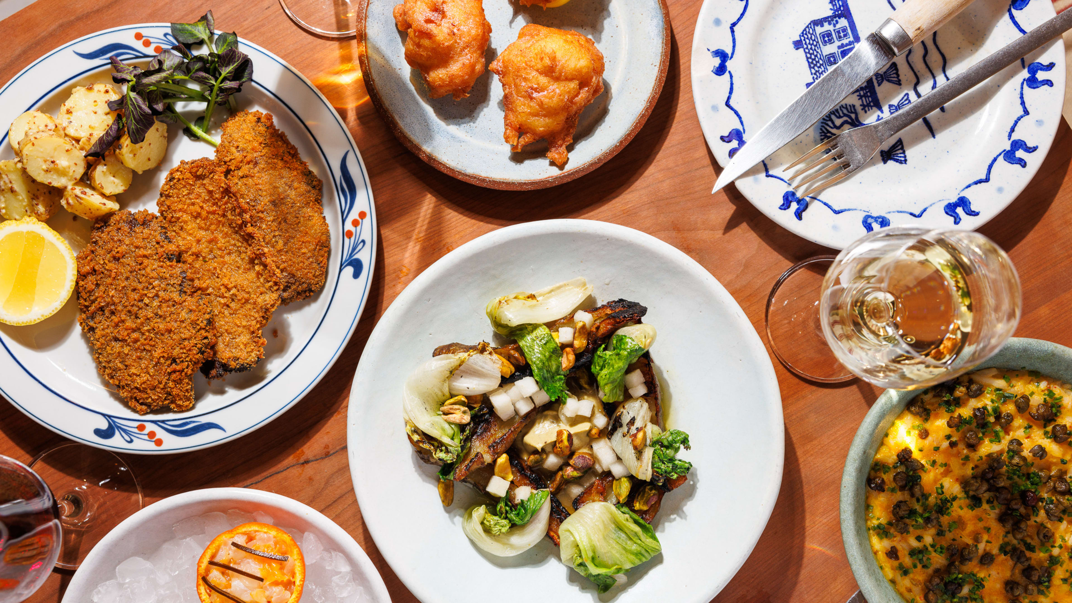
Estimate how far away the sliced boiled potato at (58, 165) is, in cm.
76.7
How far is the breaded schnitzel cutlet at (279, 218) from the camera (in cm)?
77.6
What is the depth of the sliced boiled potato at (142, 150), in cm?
77.9
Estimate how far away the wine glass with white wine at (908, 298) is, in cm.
72.2
